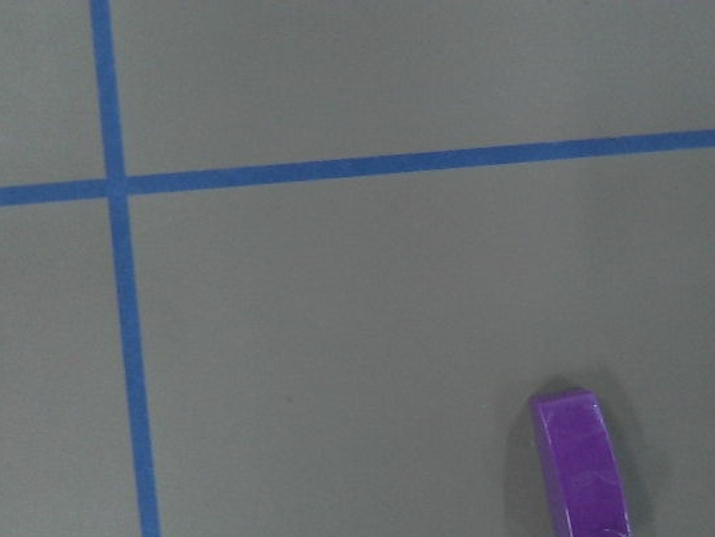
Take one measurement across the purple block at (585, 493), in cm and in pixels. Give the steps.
True span ≈ 4.0 cm
Edges: (549, 504), (621, 484)
Apparent span = √((621 − 549)² + (504 − 484)²) = 75 px
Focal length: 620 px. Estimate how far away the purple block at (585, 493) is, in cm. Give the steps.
Depth = focal length × true span ÷ apparent span = 620 × 4.0 ÷ 75 = 33.1 cm
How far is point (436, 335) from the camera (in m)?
0.337
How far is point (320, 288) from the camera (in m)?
0.331
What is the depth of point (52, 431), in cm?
32.3
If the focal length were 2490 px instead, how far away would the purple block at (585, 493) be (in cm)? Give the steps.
Depth = focal length × true span ÷ apparent span = 2490 × 4.0 ÷ 75 = 132.8 cm
